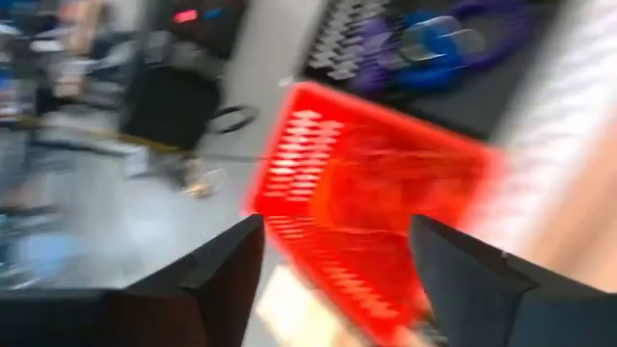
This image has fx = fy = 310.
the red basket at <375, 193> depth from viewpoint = 242 millimeters
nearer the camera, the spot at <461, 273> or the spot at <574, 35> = the spot at <461, 273>
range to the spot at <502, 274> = 63 millimeters
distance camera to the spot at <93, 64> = 2157 millimeters
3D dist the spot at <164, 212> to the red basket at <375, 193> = 2808 millimeters
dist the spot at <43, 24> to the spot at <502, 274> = 2998 millimeters
